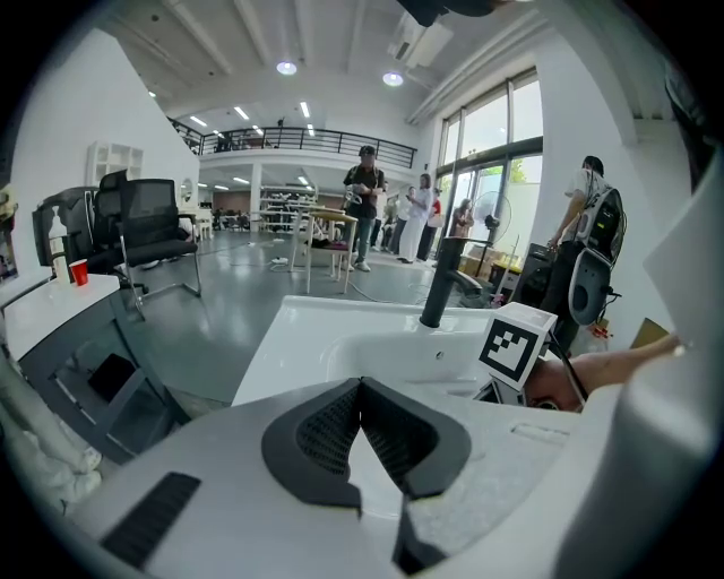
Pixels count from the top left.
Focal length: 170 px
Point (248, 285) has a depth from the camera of 1.49 m.
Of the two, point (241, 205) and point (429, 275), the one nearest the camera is point (429, 275).
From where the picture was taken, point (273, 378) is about 0.19 m away.
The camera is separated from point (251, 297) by 1.30 m.
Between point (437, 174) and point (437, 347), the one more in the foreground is point (437, 347).
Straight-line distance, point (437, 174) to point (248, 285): 5.30 m.
